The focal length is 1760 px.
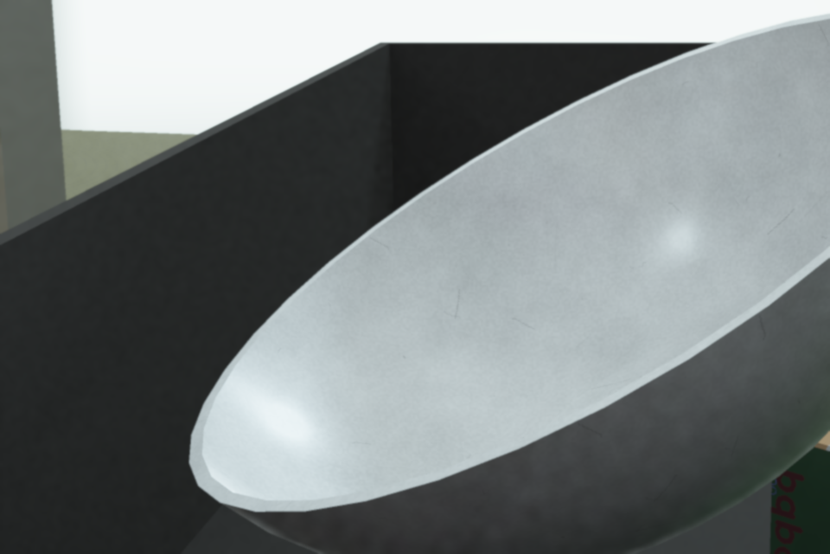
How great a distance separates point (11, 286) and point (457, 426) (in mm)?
106

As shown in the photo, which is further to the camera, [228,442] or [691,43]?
[691,43]

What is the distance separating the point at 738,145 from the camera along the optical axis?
1.331 feet

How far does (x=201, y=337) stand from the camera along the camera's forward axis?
53.4 centimetres

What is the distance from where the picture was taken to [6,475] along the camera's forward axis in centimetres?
40.1

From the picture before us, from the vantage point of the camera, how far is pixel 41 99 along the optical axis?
3787mm

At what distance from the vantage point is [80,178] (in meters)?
4.944

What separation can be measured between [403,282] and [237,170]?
15.6 cm

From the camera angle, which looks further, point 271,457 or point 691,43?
point 691,43

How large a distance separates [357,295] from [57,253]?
0.074 metres

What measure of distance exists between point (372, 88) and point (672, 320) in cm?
36.3

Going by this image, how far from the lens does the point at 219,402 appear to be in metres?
0.377

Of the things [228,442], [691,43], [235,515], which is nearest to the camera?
[228,442]

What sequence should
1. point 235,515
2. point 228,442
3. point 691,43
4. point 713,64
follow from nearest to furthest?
point 228,442, point 713,64, point 235,515, point 691,43

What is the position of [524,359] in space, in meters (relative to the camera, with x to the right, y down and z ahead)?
(0.026, 0.019, 0.413)

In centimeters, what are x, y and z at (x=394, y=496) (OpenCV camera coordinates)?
(-0.3, 3.6, 28.6)

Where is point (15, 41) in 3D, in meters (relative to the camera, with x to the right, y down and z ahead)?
(-0.834, -0.492, 3.680)

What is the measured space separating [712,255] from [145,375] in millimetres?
168

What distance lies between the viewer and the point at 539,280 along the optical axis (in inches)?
16.64

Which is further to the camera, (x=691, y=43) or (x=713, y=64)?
(x=691, y=43)

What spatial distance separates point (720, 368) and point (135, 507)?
24.8 cm

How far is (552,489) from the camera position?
282 millimetres

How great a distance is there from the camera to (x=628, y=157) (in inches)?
16.61
